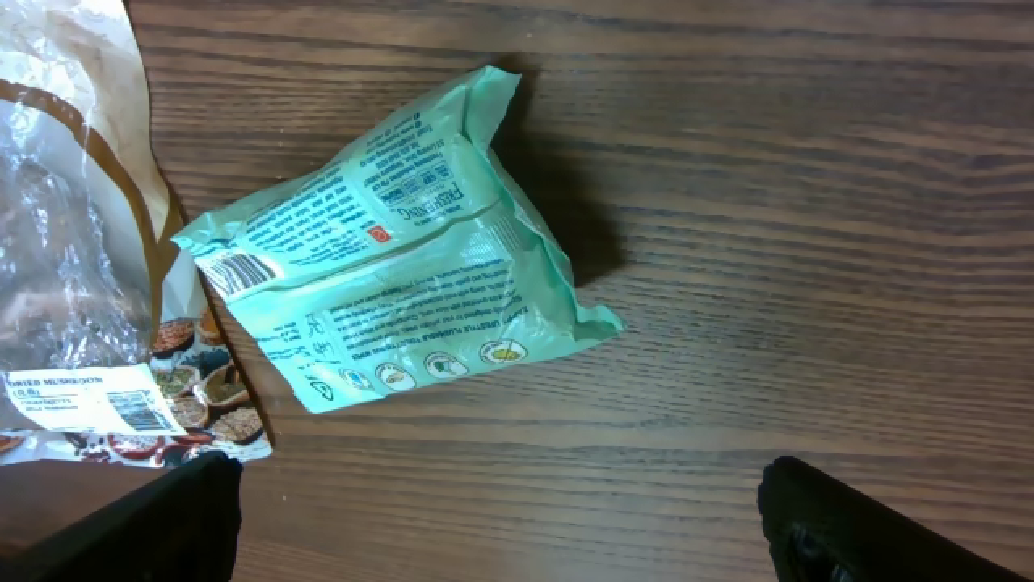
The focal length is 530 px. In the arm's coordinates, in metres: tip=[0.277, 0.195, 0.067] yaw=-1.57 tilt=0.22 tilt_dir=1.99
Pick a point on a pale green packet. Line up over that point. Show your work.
Pale green packet: pixel (385, 265)
Spot straight below the gripper: (548, 339)
Offset right in the picture: about -0.045 m
Offset up in the picture: about 0.014 m
Picture right, in the arm's axes = (cos(yaw), sin(yaw)) = (cos(-1.57), sin(-1.57)) = (0.001, -1.000)
Picture up, in the arm's axes = (-sin(yaw), cos(yaw)) = (1.000, 0.001)
Move = offset right * picture right + offset up * picture up = -0.045 * (0.001, -1.000) + 0.014 * (1.000, 0.001) = (0.014, 0.045) m
Target = tip + move = (0.277, 0.195) + (0.014, 0.045) = (0.291, 0.240) m
Distance to move = sqrt(0.014^2 + 0.045^2) = 0.047 m
Lined up before the move (within 0.02 m)? 0.047 >= 0.02, so no
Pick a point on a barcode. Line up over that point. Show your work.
Barcode: pixel (131, 404)
Spot straight below the gripper: (548, 339)
Offset right in the picture: about -0.152 m
Offset up in the picture: about -0.054 m
Picture right, in the arm's axes = (cos(yaw), sin(yaw)) = (cos(-1.57), sin(-1.57)) = (0.001, -1.000)
Picture up, in the arm's axes = (-sin(yaw), cos(yaw)) = (1.000, 0.001)
Move = offset right * picture right + offset up * picture up = -0.152 * (0.001, -1.000) + (-0.054) * (1.000, 0.001) = (-0.054, 0.152) m
Target = tip + move = (0.277, 0.195) + (-0.054, 0.152) = (0.223, 0.347) m
Distance to move = sqrt((-0.054)^2 + 0.152^2) = 0.161 m
Lined up before the move (within 0.02 m)? 0.161 >= 0.02, so no
